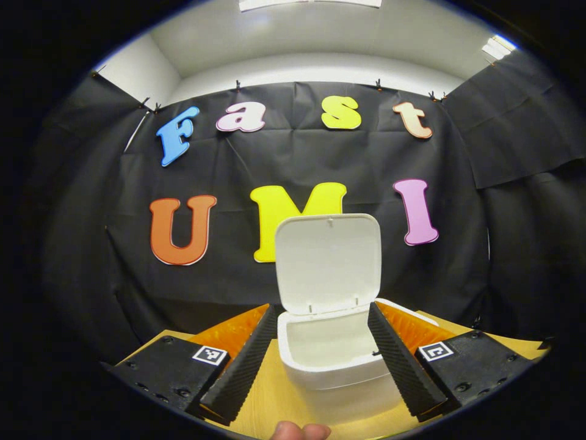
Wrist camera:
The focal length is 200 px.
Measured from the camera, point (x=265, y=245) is 641 millimeters away.
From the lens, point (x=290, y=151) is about 716 millimeters away.
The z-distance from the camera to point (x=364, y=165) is 706 millimeters.
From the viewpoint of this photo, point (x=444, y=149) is 641 millimeters away.
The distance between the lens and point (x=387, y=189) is 681 millimeters.
